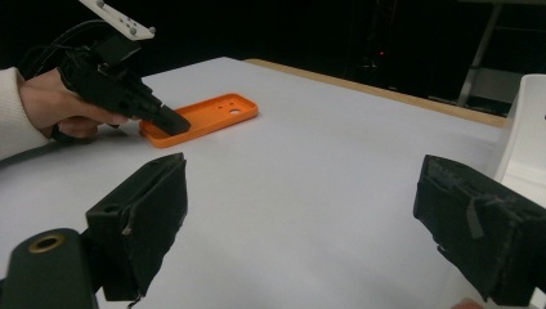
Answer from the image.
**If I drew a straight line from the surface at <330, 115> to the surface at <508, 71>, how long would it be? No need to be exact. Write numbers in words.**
One hundred fifty-one centimetres

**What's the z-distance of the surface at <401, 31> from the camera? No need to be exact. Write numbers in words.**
One hundred eighty centimetres

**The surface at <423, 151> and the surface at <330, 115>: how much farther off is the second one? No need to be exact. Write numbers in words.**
Eight centimetres

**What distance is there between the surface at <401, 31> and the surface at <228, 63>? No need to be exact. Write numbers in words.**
One hundred fifty-nine centimetres

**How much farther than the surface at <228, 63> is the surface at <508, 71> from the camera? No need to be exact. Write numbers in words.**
Seventy-four centimetres

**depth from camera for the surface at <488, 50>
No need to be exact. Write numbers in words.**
One hundred thirty-nine centimetres

